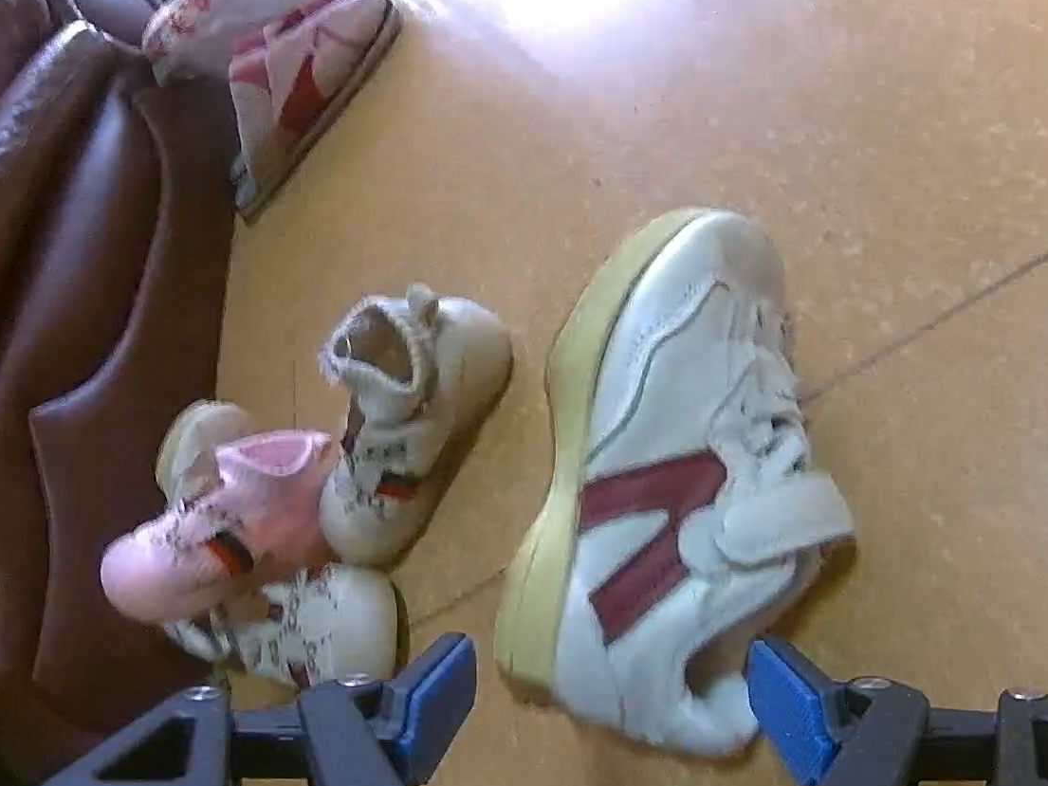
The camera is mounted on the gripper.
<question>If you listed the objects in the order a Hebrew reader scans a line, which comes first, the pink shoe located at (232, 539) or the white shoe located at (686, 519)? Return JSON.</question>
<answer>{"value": "the white shoe"}</answer>
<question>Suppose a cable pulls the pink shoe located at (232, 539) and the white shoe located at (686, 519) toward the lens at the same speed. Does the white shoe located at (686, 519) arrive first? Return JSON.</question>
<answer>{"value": "yes"}</answer>
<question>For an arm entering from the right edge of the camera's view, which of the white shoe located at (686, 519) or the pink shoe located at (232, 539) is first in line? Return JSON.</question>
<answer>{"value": "the white shoe"}</answer>
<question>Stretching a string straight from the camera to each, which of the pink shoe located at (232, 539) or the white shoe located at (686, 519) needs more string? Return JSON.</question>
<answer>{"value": "the pink shoe"}</answer>
